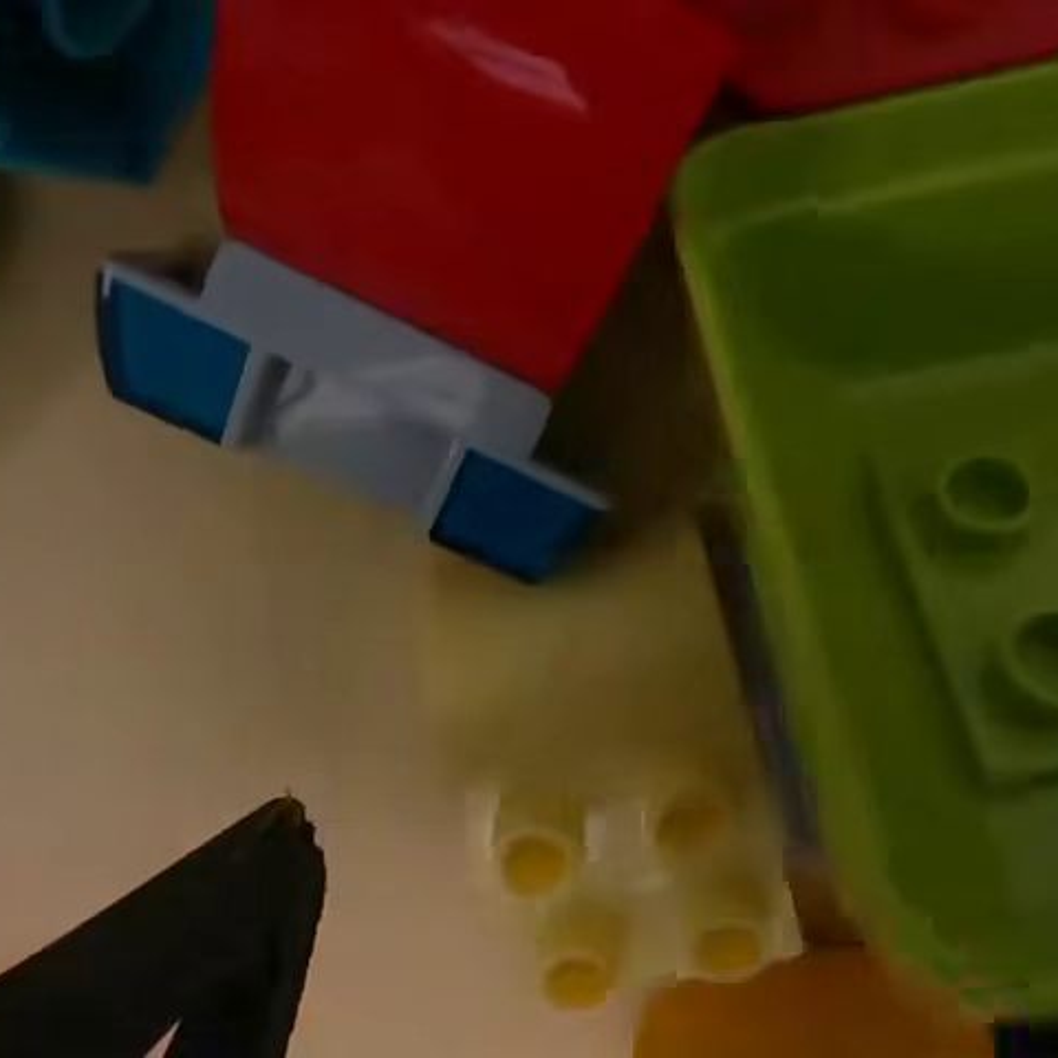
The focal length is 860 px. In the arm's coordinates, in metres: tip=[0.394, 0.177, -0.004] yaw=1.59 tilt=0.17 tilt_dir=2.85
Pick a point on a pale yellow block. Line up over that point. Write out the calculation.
Pale yellow block: at (607, 851)
Where the gripper would land: (629, 849)
Gap right in the image ≈ -0.002 m
Gap up in the image ≈ 0.002 m
Image right, in the arm's axes = (cos(yaw), sin(yaw)) = (cos(1.59), sin(1.59)) = (-0.019, 1.000)
Image up, in the arm's axes = (-sin(yaw), cos(yaw)) = (-1.000, -0.019)
Move = gap right · image right + gap up · image up = -0.002 · (-0.019, 1.000) + 0.002 · (-1.000, -0.019) = (-0.002, -0.002) m
Target = tip + move = (0.394, 0.177) + (-0.002, -0.002) = (0.392, 0.175) m
Distance to move = √((-0.002)² + (-0.002)²) = 0.003 m
Lined up before moving (within 0.02 m)? 0.003 < 0.02, so yes
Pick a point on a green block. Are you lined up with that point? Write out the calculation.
Green block: at (1050, 532)
Where the gripper would land: (629, 849)
Gap right in the image ≈ 0.040 m
Gap up in the image ≈ 0.037 m
Image right, in the arm's axes = (cos(yaw), sin(yaw)) = (cos(1.59), sin(1.59)) = (-0.019, 1.000)
Image up, in the arm's axes = (-sin(yaw), cos(yaw)) = (-1.000, -0.019)
Move = gap right · image right + gap up · image up = 0.040 · (-0.019, 1.000) + 0.037 · (-1.000, -0.019) = (-0.038, 0.039) m
Target = tip + move = (0.394, 0.177) + (-0.038, 0.039) = (0.356, 0.216) m
Distance to move = √((-0.038)² + 0.039²) = 0.054 m
Lined up (within 0.02 m)? 0.054 ≥ 0.02, so no
